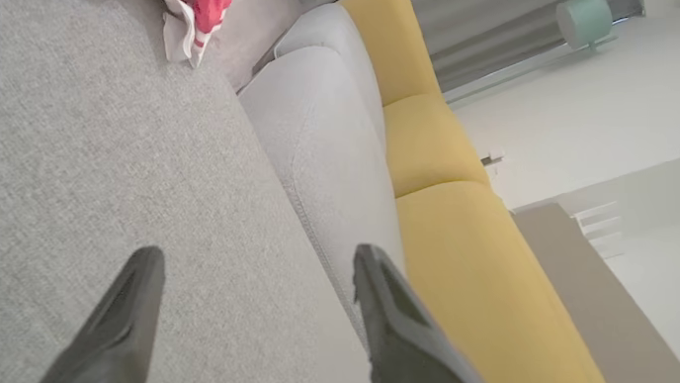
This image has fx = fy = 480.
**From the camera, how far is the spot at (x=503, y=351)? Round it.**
101 centimeters

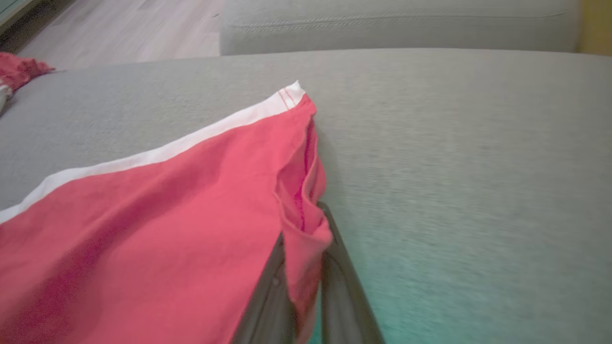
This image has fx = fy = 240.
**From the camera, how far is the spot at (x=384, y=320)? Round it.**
11 centimeters

